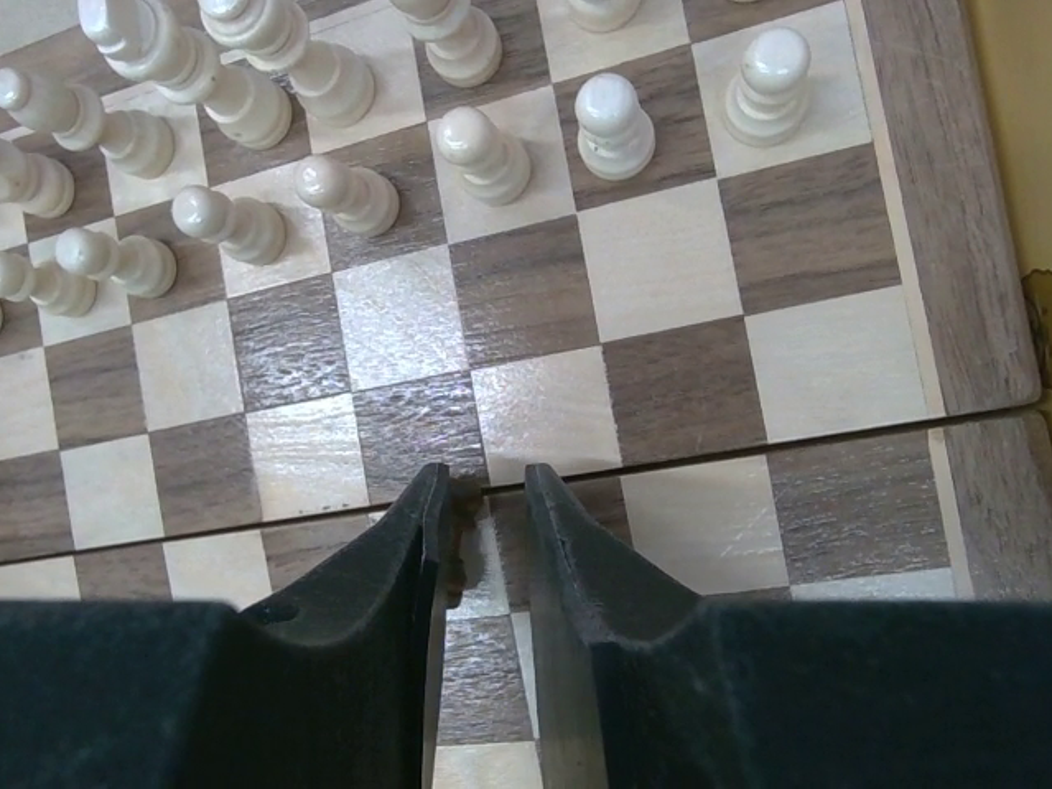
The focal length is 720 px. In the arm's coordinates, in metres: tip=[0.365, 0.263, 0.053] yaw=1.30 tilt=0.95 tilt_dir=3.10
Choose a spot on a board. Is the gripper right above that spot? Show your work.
Board: at (754, 298)
Spot straight below the gripper: (506, 472)
Gap right in the picture: about 0.054 m
Gap up in the picture: about 0.038 m
Picture right, in the arm's axes = (cos(yaw), sin(yaw)) = (cos(1.30), sin(1.30)) = (0.267, 0.964)
Picture up, in the arm's axes = (-sin(yaw), cos(yaw)) = (-0.964, 0.267)
Move = gap right * picture right + gap up * picture up = 0.054 * (0.267, 0.964) + 0.038 * (-0.964, 0.267) = (-0.022, 0.062) m
New position = tip + move = (0.365, 0.263) + (-0.022, 0.062) = (0.343, 0.325) m
Distance to move = sqrt((-0.022)^2 + 0.062^2) = 0.066 m
Lined up (within 0.02 m)? 0.066 >= 0.02, so no
